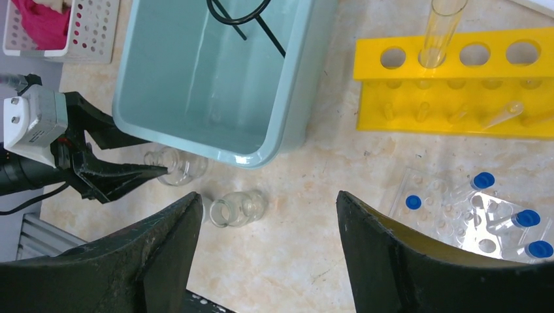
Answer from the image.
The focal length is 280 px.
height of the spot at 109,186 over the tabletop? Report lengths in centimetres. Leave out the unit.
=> 13.3
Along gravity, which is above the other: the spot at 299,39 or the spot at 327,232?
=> spot at 299,39
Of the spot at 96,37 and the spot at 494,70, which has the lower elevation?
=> spot at 96,37
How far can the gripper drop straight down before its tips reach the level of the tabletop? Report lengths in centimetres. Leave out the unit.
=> 22.9
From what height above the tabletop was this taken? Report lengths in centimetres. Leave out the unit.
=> 36.5
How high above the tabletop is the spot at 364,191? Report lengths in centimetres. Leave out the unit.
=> 0.0
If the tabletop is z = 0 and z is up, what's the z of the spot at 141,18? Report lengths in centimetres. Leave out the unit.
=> 13.3
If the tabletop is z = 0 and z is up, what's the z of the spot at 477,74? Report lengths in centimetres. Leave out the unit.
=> 9.1
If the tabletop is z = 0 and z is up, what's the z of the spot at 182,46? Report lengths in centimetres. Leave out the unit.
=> 6.4
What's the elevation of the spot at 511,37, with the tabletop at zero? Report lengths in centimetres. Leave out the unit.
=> 9.1
